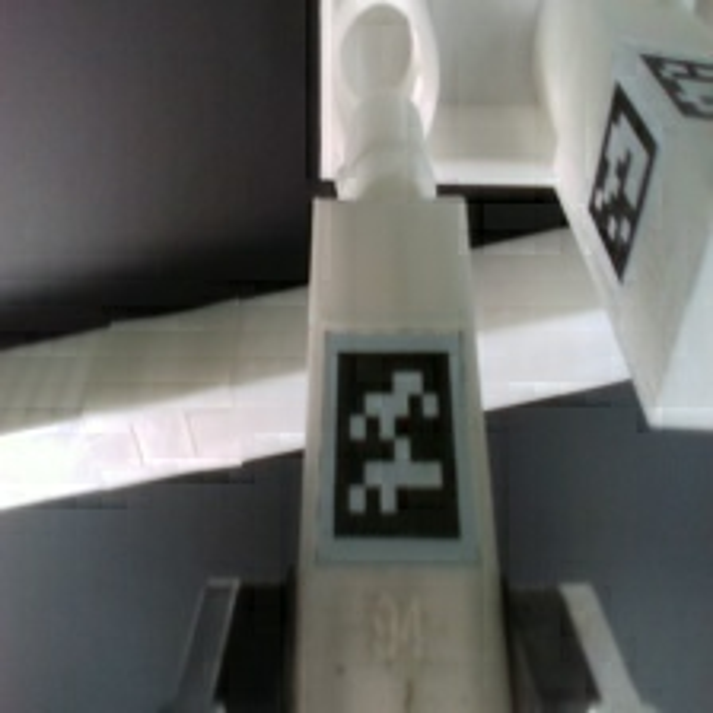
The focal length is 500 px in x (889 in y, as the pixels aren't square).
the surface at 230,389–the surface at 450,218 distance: 4.2in
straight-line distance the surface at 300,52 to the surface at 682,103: 4.3in
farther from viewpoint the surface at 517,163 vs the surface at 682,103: the surface at 517,163
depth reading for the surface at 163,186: 7.1in
